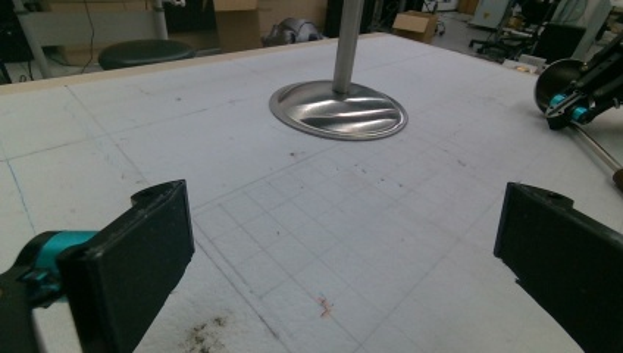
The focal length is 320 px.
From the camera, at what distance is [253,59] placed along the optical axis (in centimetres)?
48.5

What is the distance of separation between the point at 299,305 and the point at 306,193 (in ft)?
0.29

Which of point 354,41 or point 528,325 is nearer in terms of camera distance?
point 528,325

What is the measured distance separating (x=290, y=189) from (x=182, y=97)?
0.636 feet

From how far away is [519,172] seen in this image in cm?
28.0

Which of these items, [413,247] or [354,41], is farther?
[354,41]

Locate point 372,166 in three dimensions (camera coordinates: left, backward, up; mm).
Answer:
(-50, -264, 8)

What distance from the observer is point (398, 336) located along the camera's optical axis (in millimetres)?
144

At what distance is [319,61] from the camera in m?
0.51

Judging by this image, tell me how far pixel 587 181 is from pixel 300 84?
0.30m

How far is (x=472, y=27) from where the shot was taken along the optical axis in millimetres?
3687

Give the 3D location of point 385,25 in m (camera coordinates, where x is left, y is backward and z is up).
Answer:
(-0.712, -3.058, 1.453)

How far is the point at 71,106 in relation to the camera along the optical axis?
30.5cm

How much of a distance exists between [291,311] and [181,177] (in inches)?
5.15

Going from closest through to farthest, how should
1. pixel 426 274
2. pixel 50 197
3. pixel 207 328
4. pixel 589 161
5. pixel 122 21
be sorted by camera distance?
pixel 207 328, pixel 426 274, pixel 50 197, pixel 589 161, pixel 122 21

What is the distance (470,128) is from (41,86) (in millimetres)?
466

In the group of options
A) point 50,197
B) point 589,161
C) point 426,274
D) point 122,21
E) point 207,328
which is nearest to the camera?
point 207,328

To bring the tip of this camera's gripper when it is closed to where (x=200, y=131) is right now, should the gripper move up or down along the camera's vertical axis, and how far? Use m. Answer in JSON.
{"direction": "up", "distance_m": 0.048}

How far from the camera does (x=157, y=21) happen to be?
169.4cm

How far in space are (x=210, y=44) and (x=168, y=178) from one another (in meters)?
2.32

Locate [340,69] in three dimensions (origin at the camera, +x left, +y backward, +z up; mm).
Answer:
(-30, -336, 112)

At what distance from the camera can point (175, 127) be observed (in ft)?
0.95

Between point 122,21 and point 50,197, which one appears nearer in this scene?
point 50,197

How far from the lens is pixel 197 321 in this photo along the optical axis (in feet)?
0.46

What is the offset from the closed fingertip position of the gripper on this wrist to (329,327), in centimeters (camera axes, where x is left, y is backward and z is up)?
(0.1, -3.2, -6.1)

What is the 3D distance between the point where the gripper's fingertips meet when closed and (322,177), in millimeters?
132

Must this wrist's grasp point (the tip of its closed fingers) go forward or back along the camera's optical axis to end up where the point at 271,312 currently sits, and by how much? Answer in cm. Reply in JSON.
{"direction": "forward", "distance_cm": 3.5}
